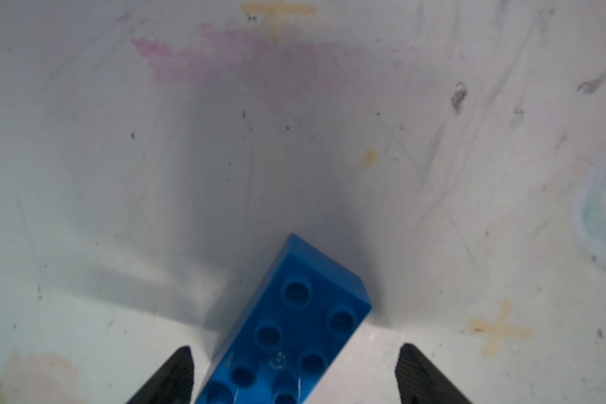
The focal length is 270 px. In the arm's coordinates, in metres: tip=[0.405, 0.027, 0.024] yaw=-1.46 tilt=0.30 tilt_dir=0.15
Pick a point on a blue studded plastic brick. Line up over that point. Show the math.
Blue studded plastic brick: at (285, 339)
Going straight down, the gripper lands at: (295, 348)
Offset right in the image ≈ -0.003 m
Offset up in the image ≈ 0.007 m
Image right, in the arm's axes = (cos(yaw), sin(yaw)) = (cos(-1.46), sin(-1.46)) = (0.111, -0.994)
Image up, in the arm's axes = (-sin(yaw), cos(yaw)) = (0.994, 0.111)
Move = offset right × image right + offset up × image up = -0.003 × (0.111, -0.994) + 0.007 × (0.994, 0.111) = (0.007, 0.004) m
Goal = tip + move = (0.405, 0.027) + (0.007, 0.004) = (0.412, 0.031) m
Length of the move = √(0.007² + 0.004²) = 0.008 m
Lined up to begin with (within 0.02 m)? 0.008 < 0.02, so yes
